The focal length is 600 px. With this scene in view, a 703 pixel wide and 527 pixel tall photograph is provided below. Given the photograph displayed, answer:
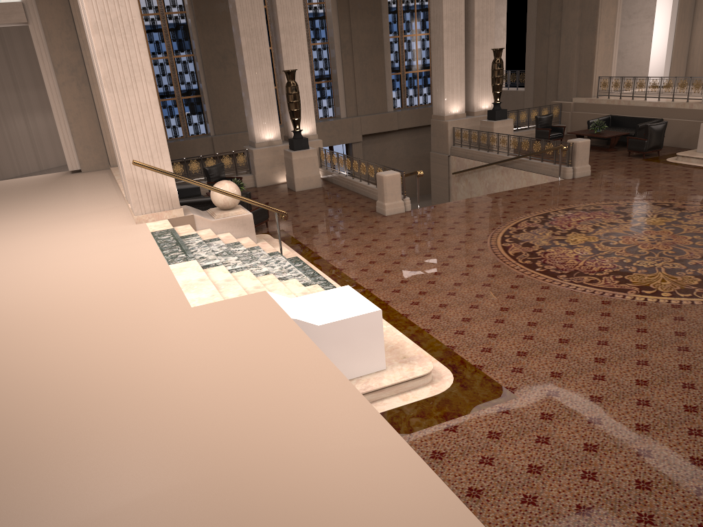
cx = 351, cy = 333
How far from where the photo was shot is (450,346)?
6.86 meters

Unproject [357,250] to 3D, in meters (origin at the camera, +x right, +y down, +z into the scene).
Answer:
(0.10, -1.42, 10.39)

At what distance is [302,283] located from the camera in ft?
27.0

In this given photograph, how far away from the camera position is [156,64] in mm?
20864

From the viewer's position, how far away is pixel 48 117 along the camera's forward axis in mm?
20180

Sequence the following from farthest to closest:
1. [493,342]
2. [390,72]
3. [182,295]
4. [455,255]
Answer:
[390,72] > [455,255] > [493,342] > [182,295]

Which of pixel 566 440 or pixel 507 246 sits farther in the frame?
pixel 507 246

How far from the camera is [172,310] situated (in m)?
5.94

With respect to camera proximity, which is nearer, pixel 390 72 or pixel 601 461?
pixel 601 461

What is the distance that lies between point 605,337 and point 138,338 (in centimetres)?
491

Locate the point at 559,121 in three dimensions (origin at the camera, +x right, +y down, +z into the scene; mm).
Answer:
(6785, -6878, 19696)

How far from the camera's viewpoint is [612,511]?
170 inches

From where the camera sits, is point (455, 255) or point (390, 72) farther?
point (390, 72)

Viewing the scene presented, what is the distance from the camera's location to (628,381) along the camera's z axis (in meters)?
5.87

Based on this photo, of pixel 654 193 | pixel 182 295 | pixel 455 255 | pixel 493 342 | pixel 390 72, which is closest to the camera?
pixel 182 295

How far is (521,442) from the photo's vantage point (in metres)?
5.13

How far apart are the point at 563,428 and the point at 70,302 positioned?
509 cm

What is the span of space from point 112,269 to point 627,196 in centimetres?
983

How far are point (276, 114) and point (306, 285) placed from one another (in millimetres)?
9349

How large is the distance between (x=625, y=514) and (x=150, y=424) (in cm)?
337

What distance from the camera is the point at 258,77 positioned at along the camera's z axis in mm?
15388

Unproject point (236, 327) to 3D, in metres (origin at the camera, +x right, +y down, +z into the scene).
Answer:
(-1.03, -0.05, 5.43)

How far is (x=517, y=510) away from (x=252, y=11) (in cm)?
1431
